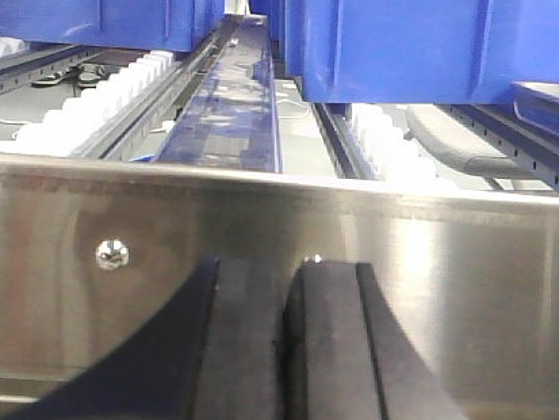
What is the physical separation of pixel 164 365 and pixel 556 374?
16.7 cm

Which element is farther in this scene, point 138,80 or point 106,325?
point 138,80

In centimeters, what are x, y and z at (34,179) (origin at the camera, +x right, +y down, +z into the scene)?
(-7.0, -0.9, 18.9)

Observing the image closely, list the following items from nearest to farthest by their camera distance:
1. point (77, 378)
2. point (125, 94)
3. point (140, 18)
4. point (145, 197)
point (77, 378), point (145, 197), point (125, 94), point (140, 18)

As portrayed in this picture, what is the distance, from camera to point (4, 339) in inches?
8.02

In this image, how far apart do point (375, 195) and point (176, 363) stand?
12.4cm

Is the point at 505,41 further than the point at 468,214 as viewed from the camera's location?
Yes

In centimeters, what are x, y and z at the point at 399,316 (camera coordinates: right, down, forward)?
(3.6, 3.2, 20.6)

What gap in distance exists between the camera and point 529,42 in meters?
0.46

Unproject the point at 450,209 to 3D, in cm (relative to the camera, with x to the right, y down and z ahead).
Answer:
(5.0, 0.0, 19.9)

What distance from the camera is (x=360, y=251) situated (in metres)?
0.20

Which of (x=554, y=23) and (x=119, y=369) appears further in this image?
(x=554, y=23)

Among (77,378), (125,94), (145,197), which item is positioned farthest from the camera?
(125,94)

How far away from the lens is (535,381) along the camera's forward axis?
21.2 centimetres

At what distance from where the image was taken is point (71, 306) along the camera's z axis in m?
0.20

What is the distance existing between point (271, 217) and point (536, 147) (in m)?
0.33

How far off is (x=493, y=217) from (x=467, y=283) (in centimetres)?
2.1

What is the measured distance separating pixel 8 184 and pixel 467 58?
14.13 inches

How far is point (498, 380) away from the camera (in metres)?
0.21

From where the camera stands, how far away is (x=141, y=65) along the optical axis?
53.4 centimetres

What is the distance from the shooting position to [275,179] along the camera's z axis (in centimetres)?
19.7

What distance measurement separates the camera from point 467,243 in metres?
0.20

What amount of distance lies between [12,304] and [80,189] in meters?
0.04
